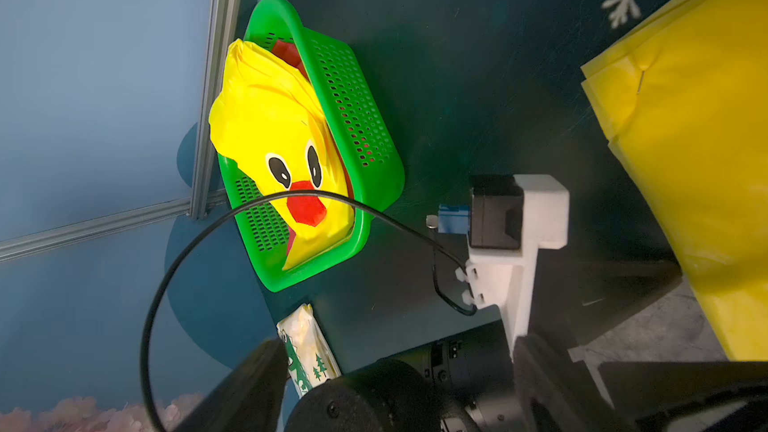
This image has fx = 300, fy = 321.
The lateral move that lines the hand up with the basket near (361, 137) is 3.3 centimetres to the left.
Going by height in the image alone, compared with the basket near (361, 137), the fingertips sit lower.
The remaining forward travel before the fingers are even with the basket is 24.2 centimetres.
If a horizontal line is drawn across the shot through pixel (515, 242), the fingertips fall below it.
